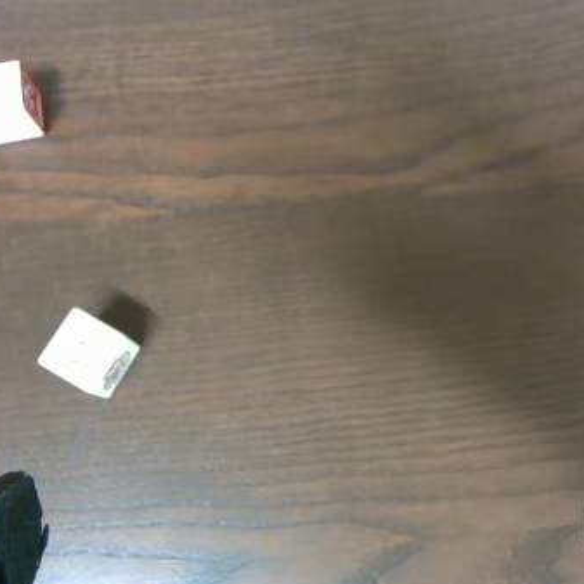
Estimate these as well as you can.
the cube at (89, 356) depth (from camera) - 10.1 in
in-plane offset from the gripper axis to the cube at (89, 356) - 3.9 in to the left / 2.2 in down
